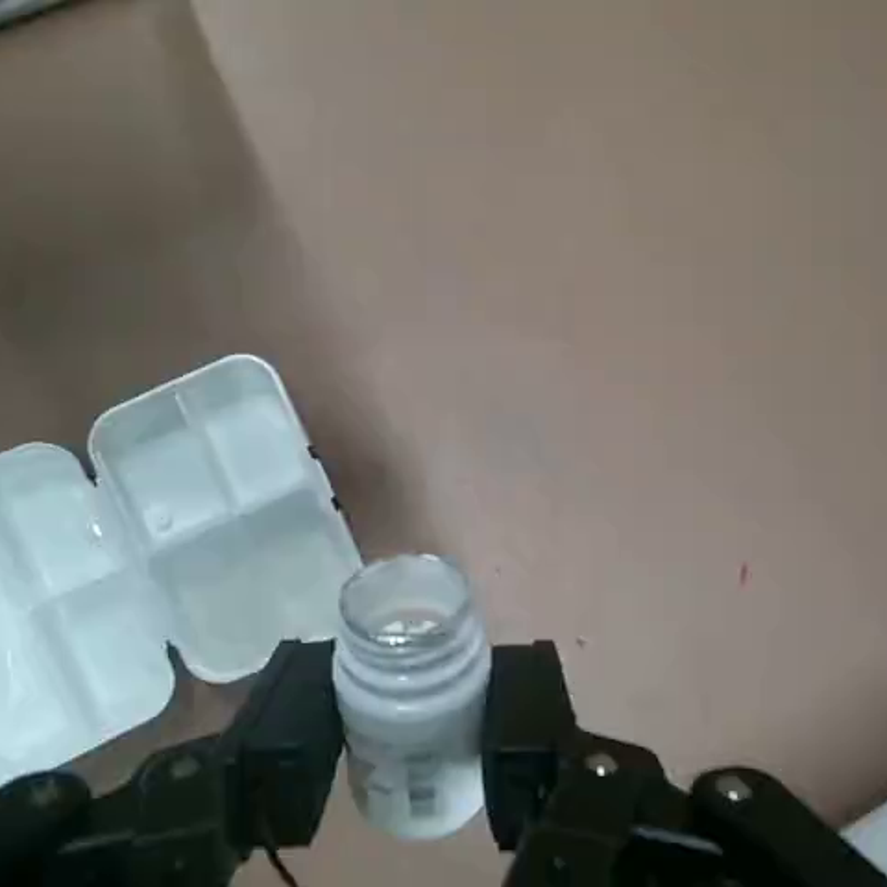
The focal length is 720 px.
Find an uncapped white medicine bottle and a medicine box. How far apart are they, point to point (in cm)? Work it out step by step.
Uncapped white medicine bottle: pixel (403, 690), depth ≈ 11.5 cm
Medicine box: pixel (108, 557), depth ≈ 26.1 cm
Difference in the image plane ≈ 12.0 cm
Depth difference = 26.1 - 11.5 = 14.6 cm
Total distance = √(difference in the image plane² + depth difference²) = √(12.0² + 14.6²) = 18.9 cm
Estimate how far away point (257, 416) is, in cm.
26.7
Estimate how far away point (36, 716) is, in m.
0.26
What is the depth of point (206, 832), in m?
0.09
